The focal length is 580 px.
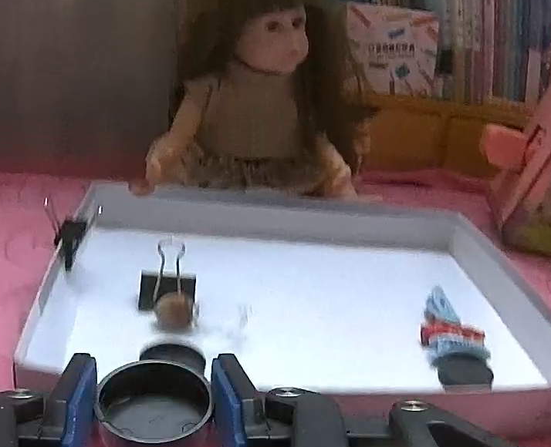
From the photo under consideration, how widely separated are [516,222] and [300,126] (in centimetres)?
21.9

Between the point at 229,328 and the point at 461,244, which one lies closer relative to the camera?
the point at 229,328

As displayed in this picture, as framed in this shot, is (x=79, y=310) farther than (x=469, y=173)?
No

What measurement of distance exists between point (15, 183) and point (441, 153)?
0.467m

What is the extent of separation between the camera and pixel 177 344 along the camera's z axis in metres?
0.292

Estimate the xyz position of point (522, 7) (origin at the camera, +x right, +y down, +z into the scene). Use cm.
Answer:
(33.3, -27.4, 66.5)

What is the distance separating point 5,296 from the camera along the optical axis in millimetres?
319

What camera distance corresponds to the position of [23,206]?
0.443 m

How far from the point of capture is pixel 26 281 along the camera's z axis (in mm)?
341

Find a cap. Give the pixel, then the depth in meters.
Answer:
[155, 412], 0.149 meters

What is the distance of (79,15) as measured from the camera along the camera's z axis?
1.677 feet

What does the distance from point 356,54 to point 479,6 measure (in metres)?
0.181

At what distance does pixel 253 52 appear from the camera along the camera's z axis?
47.5 centimetres

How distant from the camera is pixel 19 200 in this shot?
451 millimetres

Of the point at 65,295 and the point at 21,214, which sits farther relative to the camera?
the point at 21,214

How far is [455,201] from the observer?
607mm

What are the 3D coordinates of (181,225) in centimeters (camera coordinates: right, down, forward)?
(-7.1, 0.1, 43.6)

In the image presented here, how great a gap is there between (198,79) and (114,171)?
127 millimetres
